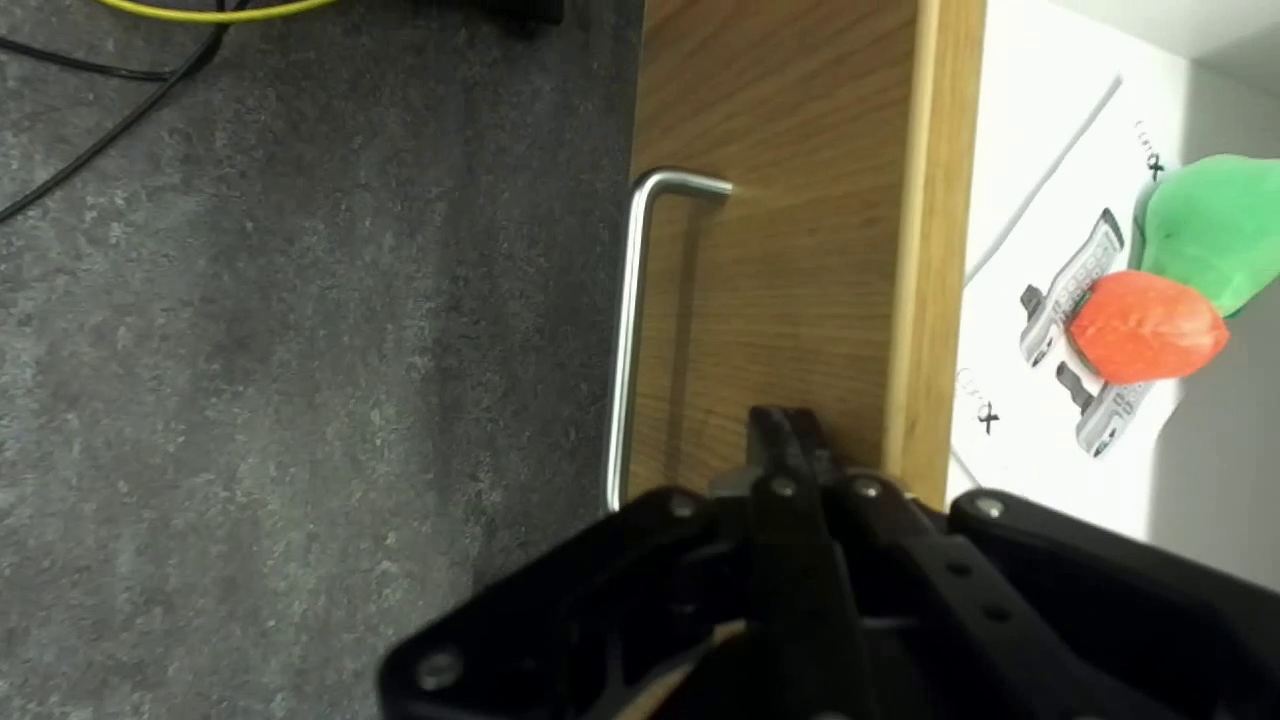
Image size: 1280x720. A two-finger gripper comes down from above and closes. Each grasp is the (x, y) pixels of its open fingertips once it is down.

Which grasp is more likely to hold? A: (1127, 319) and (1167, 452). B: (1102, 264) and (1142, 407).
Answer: B

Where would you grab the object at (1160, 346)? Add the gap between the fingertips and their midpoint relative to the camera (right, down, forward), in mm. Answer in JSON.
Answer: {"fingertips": [[1097, 254], [1161, 403]], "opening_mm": 83, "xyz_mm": [218, -13, 329]}

